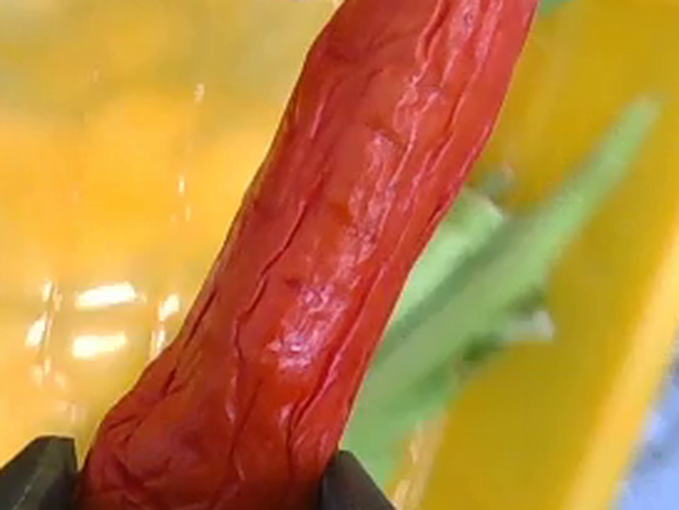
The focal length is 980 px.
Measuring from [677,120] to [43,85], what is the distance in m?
0.130

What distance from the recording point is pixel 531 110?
0.238m

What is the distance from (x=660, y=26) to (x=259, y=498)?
135 millimetres

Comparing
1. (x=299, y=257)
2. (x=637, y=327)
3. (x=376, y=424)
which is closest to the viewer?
(x=299, y=257)

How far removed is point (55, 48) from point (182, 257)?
5.6 centimetres

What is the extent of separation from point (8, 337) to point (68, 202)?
0.119 feet

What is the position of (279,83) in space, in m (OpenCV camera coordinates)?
(-0.014, -0.039, 0.227)

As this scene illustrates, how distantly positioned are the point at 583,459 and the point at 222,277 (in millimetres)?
114

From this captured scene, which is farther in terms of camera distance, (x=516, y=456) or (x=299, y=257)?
(x=516, y=456)

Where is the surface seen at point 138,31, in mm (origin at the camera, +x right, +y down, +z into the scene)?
(-44, -48, 214)

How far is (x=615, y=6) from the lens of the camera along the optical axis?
220mm

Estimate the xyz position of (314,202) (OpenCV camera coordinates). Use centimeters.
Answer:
(-0.3, -0.6, 12.1)

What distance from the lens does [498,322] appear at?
0.219 meters

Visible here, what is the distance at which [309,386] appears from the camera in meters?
0.122

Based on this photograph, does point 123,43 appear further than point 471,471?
No

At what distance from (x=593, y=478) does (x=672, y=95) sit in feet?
0.259

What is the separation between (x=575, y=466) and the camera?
0.210 m

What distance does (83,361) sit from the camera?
0.234 m

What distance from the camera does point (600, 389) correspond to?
20.6 centimetres

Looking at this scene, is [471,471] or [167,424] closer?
[167,424]

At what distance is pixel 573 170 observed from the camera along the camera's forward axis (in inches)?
8.34

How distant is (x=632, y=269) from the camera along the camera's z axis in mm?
201

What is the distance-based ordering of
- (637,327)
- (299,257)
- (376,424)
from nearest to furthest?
(299,257) → (637,327) → (376,424)
